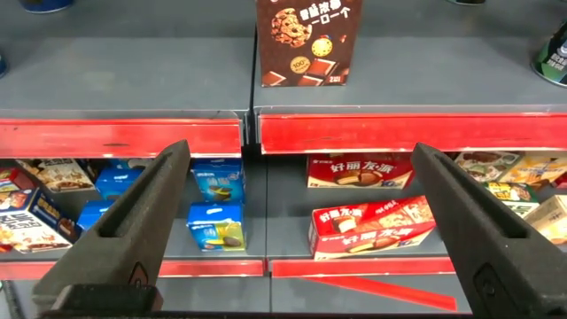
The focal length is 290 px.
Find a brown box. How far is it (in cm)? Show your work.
Position in the image: (307, 27)
Edge pixels: (260, 43), (353, 43)
Size in pixels = 353 - 260 = 93 px
Actual size: about 9.3 cm
Distance = focal length * actual size / size in pixels = 290 * 9.3 / 93 = 29.0 cm
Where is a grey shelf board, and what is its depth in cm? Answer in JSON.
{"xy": [304, 296], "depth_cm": 90.1}
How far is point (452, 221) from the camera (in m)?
0.096
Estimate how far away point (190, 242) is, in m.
0.628
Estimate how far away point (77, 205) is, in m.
0.659
